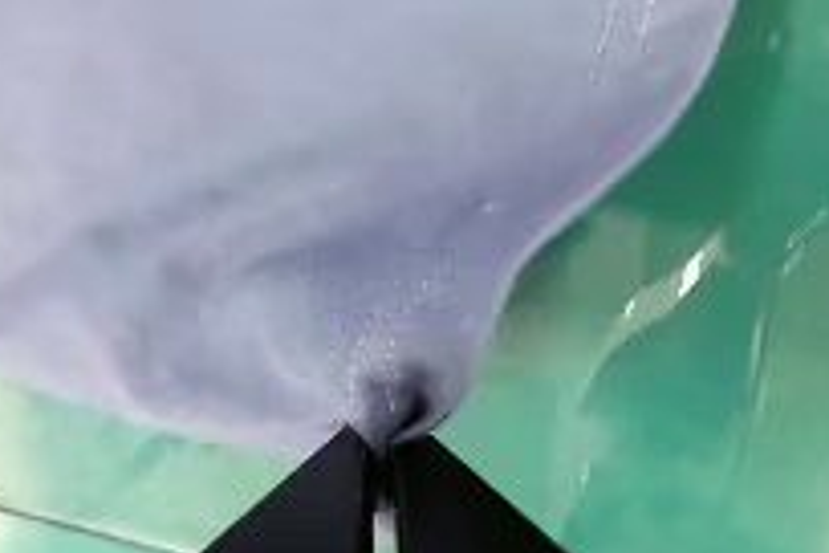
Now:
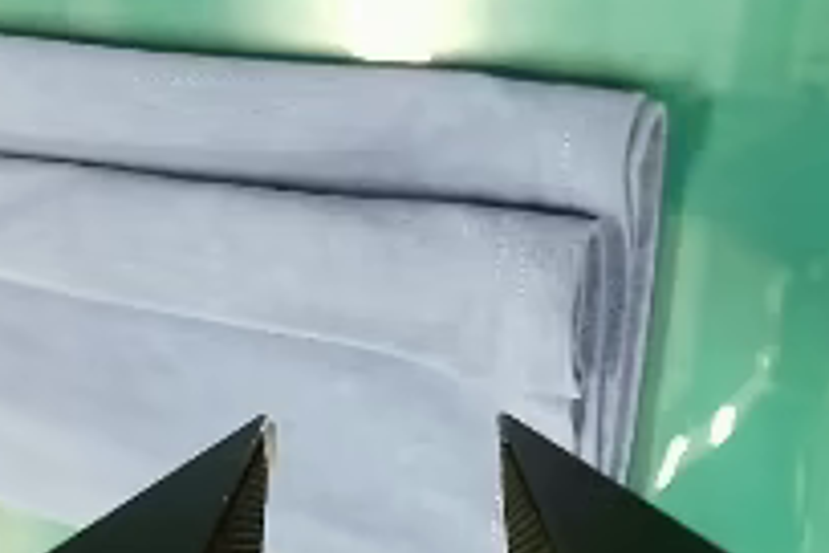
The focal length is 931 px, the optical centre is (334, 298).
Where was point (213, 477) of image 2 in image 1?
on the gripper
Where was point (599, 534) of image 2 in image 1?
on the gripper
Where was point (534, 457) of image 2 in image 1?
on the gripper
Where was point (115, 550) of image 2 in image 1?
on the gripper
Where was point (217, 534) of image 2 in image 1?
on the gripper
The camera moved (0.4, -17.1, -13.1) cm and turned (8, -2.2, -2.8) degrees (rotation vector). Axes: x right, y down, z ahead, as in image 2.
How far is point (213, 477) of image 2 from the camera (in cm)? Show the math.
Match in image 1: it moves with the camera, so can't triangulate
Depth by eye ≈ 13.8 cm
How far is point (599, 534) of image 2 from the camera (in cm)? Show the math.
Match in image 1: it moves with the camera, so can't triangulate
Depth by eye ≈ 11.7 cm
